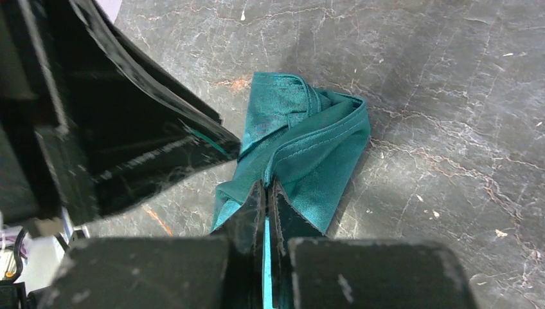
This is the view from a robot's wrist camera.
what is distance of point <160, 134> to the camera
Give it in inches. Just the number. 4.8
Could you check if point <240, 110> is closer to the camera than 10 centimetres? No
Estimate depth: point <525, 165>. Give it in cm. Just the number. 12.2
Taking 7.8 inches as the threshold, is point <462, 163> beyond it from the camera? No
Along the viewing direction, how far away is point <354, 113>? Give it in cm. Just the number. 14.4
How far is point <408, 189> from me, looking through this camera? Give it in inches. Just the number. 5.9
